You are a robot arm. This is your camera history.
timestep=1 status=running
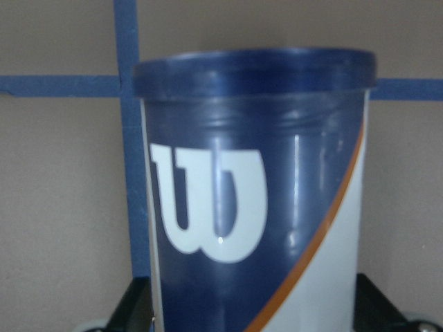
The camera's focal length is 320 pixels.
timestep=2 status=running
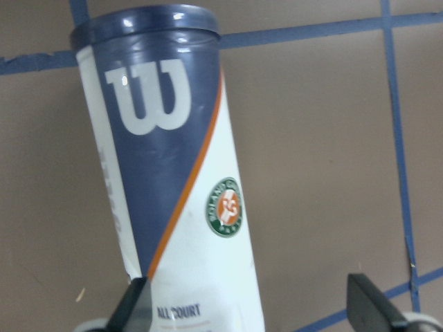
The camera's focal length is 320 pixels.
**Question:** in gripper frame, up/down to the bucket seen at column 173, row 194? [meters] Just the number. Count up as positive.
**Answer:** 0.044

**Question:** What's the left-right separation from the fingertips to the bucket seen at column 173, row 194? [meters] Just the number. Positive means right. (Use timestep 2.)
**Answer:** -0.035

